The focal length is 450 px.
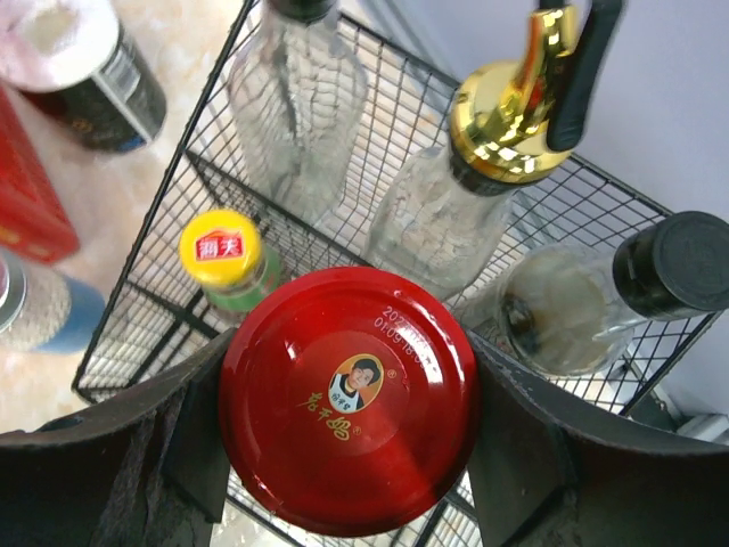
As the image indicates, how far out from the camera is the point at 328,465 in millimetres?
105

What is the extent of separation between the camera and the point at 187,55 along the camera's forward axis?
17.86 inches

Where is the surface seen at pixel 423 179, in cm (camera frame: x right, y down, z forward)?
(2.2, -3.7, 16.9)

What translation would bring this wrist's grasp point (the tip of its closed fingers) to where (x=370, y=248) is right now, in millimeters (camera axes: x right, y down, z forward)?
(7, -34, 64)

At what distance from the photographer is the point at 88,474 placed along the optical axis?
0.06 metres

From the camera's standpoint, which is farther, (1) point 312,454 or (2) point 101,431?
(1) point 312,454

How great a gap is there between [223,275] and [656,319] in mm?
157

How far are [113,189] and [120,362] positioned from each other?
0.529 ft

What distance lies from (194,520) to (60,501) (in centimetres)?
4.9

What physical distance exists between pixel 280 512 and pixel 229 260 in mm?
105

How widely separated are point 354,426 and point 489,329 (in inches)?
5.82

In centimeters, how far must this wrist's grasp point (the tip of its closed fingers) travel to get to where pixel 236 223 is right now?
7.3

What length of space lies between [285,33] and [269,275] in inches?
4.17

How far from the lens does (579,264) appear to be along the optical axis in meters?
0.18

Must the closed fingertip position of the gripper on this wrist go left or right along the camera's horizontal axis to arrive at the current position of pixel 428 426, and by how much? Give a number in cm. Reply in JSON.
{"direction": "right", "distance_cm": 1.9}

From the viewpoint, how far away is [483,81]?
120 millimetres

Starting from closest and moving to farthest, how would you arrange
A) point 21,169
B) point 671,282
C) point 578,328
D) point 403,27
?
1. point 671,282
2. point 578,328
3. point 21,169
4. point 403,27

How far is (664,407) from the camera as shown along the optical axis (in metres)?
0.44

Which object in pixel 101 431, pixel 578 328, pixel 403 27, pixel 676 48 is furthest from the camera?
pixel 403 27

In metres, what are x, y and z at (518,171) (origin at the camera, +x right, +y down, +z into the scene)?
(0.042, -0.029, 0.122)

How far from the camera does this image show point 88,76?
0.33 meters

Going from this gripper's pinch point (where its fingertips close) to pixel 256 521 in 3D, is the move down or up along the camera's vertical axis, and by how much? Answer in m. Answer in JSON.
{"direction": "down", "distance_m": 0.173}

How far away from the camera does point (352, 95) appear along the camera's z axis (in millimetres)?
202

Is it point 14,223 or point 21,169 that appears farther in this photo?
point 21,169

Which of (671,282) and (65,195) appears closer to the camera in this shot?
(671,282)

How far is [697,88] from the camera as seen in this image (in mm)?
292

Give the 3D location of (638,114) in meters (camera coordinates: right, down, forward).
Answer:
(0.211, -0.125, 0.340)
